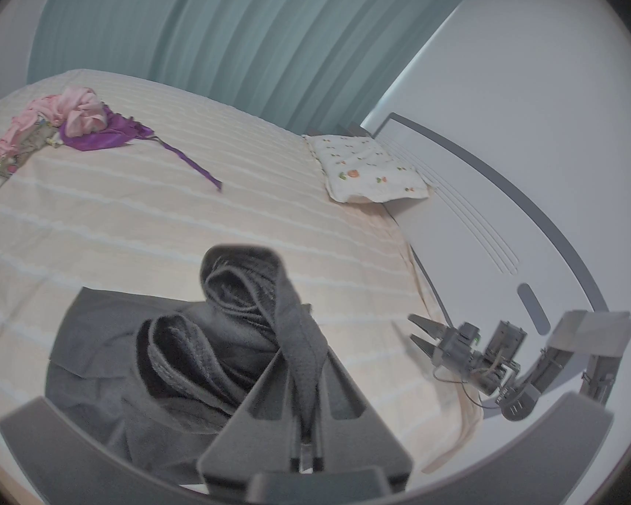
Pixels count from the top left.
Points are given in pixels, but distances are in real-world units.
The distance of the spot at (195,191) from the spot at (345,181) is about 20.0 inches.
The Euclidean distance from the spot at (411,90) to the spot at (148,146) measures 55.4 inches.
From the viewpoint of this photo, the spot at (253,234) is 13.7 inches away.
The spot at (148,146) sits 12.6 inches from the camera.
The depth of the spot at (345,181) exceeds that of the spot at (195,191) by 13.5 inches.
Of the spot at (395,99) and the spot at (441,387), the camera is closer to the spot at (441,387).
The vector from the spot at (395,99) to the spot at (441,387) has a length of 60.7 inches.
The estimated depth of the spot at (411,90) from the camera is 35.8 inches.
